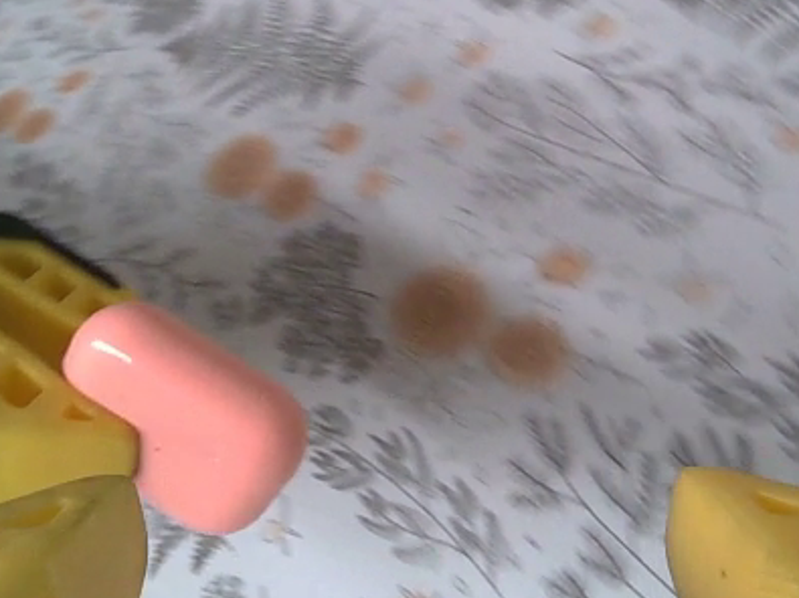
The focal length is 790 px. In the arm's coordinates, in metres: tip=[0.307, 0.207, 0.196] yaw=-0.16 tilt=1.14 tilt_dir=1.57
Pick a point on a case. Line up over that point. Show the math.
Case: at (193, 411)
Going straight down, the gripper lands: below the picture
Offset right in the picture ≈ -0.067 m
Offset up in the picture ≈ 0.044 m
Picture right, in the arm's axes = (cos(yaw), sin(yaw)) = (cos(-0.16), sin(-0.16)) = (0.987, -0.159)
Picture up, in the arm's axes = (-sin(yaw), cos(yaw)) = (0.159, 0.987)
Move = offset right × picture right + offset up × picture up = -0.067 × (0.987, -0.159) + 0.044 × (0.159, 0.987) = (-0.059, 0.054) m
Goal = tip + move = (0.307, 0.207) + (-0.059, 0.054) = (0.248, 0.261) m
Distance to move = √((-0.059)² + 0.054²) = 0.080 m
Lined up already (within 0.02 m)? 0.080 ≥ 0.02, so no
